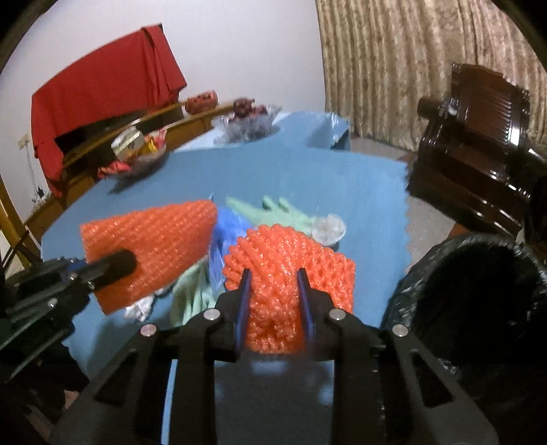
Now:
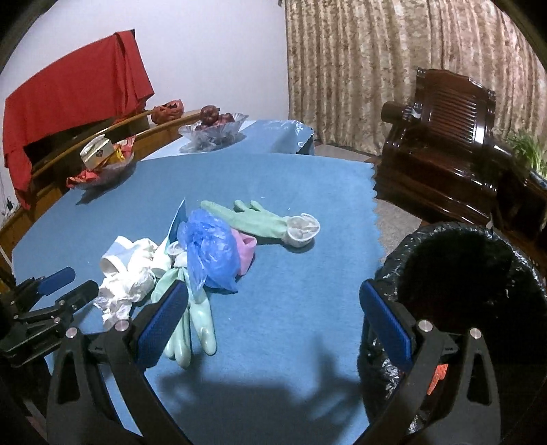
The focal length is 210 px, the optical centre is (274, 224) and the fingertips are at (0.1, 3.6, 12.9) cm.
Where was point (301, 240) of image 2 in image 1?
[325, 243]
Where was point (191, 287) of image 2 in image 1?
[211, 284]
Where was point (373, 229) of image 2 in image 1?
[402, 234]
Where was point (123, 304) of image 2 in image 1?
[146, 296]
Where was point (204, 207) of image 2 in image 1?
[229, 205]
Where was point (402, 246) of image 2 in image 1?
[427, 258]
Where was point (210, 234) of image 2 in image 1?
[233, 233]
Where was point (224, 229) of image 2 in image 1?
[247, 229]
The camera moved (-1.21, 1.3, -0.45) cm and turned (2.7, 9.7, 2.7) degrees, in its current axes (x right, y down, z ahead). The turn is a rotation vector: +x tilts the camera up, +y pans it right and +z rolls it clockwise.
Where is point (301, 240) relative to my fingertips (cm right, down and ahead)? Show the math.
Match in image 1: (325, 243)
Lens distortion: too large to triangulate
Depth ≈ 25.1 cm
Right of the camera = (x - centre x) · depth / focal length = (301 - 274) · 25.1 / 210 = 3.2 cm
Down from the camera = (y - centre y) · depth / focal length = (240 - 224) · 25.1 / 210 = 1.9 cm
Offset = (right, down, depth) - fingertips = (3.2, 1.9, 25.1) - (0.1, 3.6, 12.9) = (3.1, -1.7, 12.2) cm
Between the fingers? no
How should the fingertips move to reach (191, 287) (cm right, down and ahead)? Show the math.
Match in image 1: (211, 284)
Lens distortion: too large to triangulate
Depth ≈ 20.2 cm
Right of the camera ≈ -8.7 cm
Down from the camera ≈ 6.6 cm
Offset = (right, down, depth) - fingertips = (-8.7, 6.6, 20.2) - (0.1, 3.6, 12.9) = (-8.8, 3.0, 7.3) cm
Between the fingers? no
